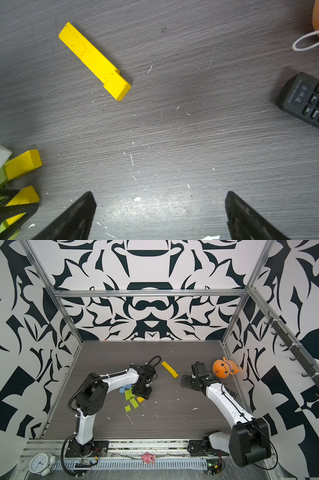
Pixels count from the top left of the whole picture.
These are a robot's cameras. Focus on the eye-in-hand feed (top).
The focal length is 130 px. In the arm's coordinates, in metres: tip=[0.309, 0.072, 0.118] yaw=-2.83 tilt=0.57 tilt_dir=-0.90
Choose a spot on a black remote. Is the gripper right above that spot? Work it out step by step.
Black remote: pixel (318, 110)
Spot straight below the gripper: (179, 163)
Gap right in the image ≈ 0.158 m
Gap up in the image ≈ 0.067 m
Image right, in the arm's axes = (cos(yaw), sin(yaw)) = (cos(-2.83), sin(-2.83)) = (-0.952, -0.307)
Image up, in the arm's axes = (-sin(yaw), cos(yaw)) = (0.307, -0.952)
Move = gap right * image right + gap up * image up = 0.158 * (-0.952, -0.307) + 0.067 * (0.307, -0.952) = (-0.130, -0.112) m
Goal = tip + move = (0.309, 0.072) + (-0.130, -0.112) = (0.179, -0.040) m
Distance to move = sqrt((-0.130)^2 + (-0.112)^2) = 0.172 m
Lined up (within 0.02 m)? 0.172 >= 0.02, so no
